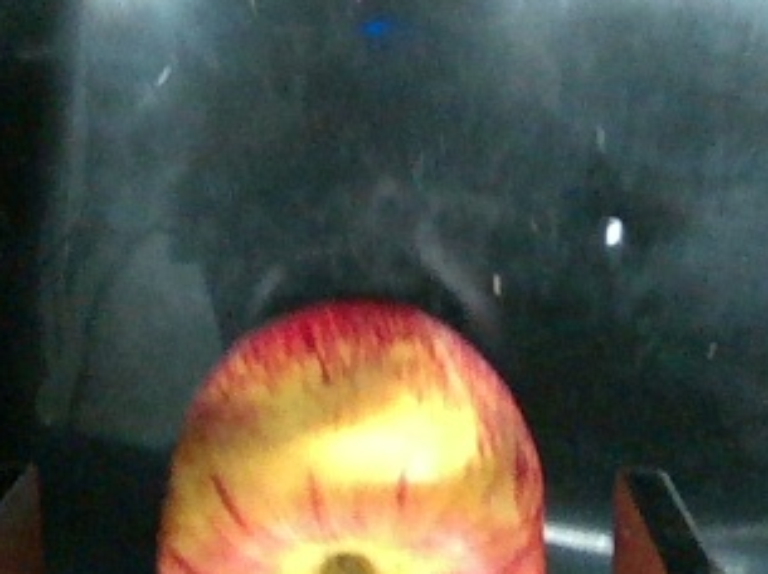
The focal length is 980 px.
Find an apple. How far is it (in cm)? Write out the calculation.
Location: (356, 570)
Endpoints: (162, 524), (540, 524)
Size in pixels = 540 - 162 = 378 px
Real size ≈ 6.3 cm
Depth = focal length · real size / size in pixels = 980 · 6.3 / 378 = 16.3 cm
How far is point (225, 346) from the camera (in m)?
0.214
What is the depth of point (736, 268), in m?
0.208
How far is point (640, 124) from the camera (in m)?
0.204
